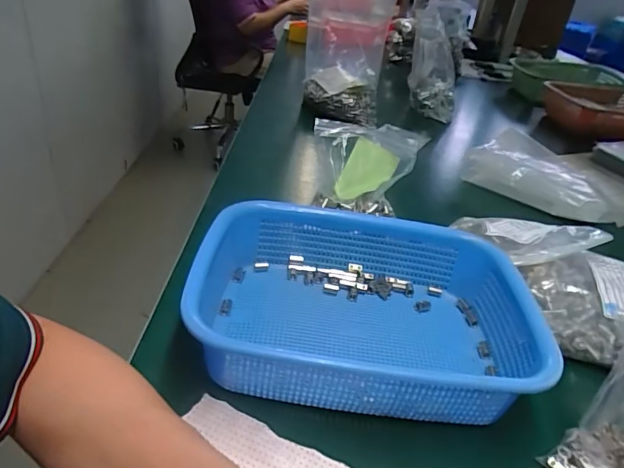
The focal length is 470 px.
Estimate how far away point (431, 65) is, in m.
0.98
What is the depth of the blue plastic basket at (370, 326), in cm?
41.2
